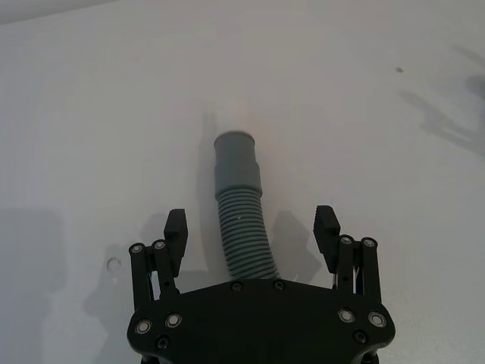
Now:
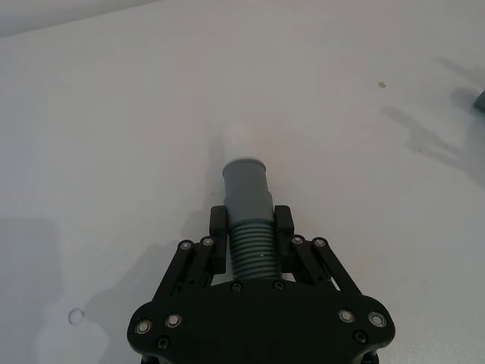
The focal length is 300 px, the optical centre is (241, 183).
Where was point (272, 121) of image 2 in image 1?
[292, 103]
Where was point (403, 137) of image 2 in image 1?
[418, 120]
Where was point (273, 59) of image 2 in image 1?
[293, 45]
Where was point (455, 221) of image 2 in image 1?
[468, 199]
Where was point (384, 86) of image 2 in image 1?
[401, 70]
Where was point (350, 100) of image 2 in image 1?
[367, 84]
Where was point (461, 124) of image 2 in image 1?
[476, 110]
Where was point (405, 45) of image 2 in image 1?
[421, 33]
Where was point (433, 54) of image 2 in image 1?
[450, 42]
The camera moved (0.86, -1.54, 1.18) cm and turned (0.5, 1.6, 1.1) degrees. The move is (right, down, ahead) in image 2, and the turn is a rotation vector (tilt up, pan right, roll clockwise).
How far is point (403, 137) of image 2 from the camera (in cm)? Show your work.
In image 1: (418, 120)
Lens distortion: small
With the camera's turn undone = (418, 120) rotated by (-0.5, -1.6, -1.1) degrees = (405, 120)
Parallax in y = 120 - 137 = -17 px
Pixels from centre = 120 - 183 = -63 px
Depth = (focal length * move down - pixels from centre * move ahead) / parallax = (300 * (-1.54) - (-63) * 1.18) / (-17) = (-462 - (-74.34)) / (-17) = -387.66 / (-17) = 22.8 cm
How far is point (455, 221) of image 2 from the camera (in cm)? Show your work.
In image 1: (468, 199)
Lens distortion: small
With the camera's turn undone = (468, 199) rotated by (-0.5, -1.6, -1.1) degrees = (455, 197)
Parallax in y = 197 - 221 = -24 px
Pixels from centre = 197 - 183 = 14 px
Depth = (focal length * move down - pixels from centre * move ahead) / parallax = (300 * (-1.54) - 14 * 1.18) / (-24) = (-462 - 16.52) / (-24) = -478.52 / (-24) = 19.9 cm
